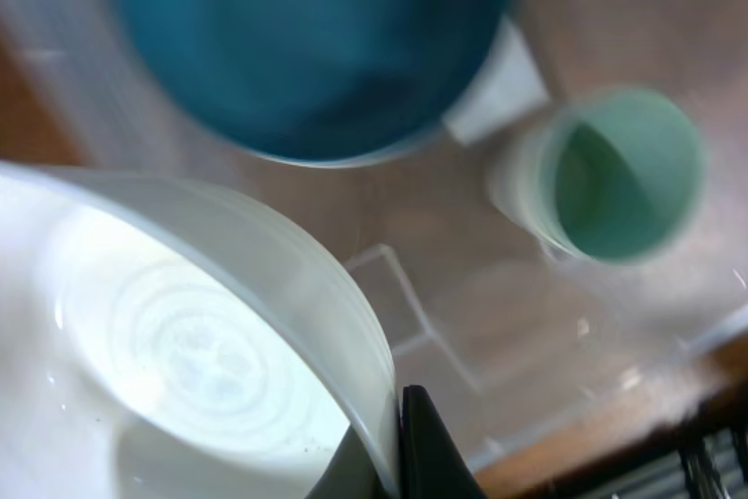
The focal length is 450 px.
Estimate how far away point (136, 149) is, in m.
0.298
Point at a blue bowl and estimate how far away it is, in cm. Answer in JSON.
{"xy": [322, 78], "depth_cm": 28.1}
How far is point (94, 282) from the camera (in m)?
0.128
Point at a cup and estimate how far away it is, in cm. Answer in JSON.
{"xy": [596, 182], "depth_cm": 28.0}
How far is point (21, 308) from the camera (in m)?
0.124
